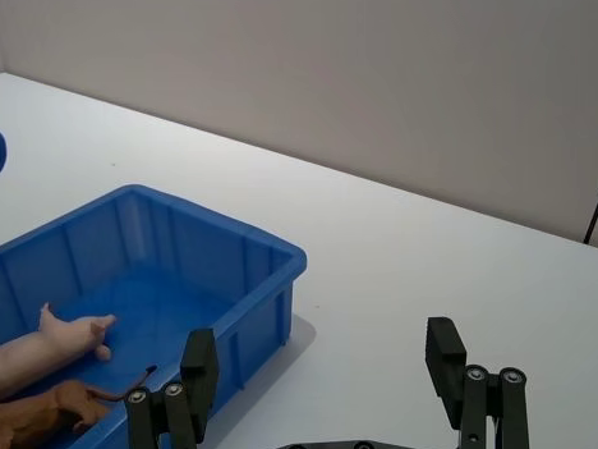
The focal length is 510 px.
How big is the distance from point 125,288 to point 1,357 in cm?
11.2

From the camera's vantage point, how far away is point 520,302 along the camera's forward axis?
1.334ft

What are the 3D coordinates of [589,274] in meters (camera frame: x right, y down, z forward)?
(0.257, 0.044, 0.439)

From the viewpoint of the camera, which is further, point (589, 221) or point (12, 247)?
point (589, 221)

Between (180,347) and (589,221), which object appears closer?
(180,347)

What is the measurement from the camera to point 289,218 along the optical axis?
1.679ft

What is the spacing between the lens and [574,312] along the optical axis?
39.7 cm

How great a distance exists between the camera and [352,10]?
507 mm

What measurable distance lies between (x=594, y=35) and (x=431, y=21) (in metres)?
0.141

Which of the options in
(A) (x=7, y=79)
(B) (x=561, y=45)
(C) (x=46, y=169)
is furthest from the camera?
(A) (x=7, y=79)

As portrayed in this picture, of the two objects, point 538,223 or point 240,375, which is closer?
point 240,375

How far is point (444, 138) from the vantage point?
517 millimetres

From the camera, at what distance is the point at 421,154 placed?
0.540m

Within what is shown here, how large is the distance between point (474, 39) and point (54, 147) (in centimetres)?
51.1

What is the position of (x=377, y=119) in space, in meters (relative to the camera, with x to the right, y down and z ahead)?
(0.087, -0.115, 0.549)

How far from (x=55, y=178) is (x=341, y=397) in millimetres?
421

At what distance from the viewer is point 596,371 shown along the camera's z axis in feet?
1.138

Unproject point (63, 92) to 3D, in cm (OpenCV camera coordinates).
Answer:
(-38.2, -21.4, 81.3)

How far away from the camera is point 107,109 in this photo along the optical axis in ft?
2.464

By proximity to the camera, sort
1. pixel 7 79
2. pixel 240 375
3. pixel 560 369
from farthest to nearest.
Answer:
pixel 7 79
pixel 560 369
pixel 240 375

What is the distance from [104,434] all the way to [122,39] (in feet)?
2.045

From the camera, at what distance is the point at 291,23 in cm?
55.1

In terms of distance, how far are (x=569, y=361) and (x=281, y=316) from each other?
207 mm
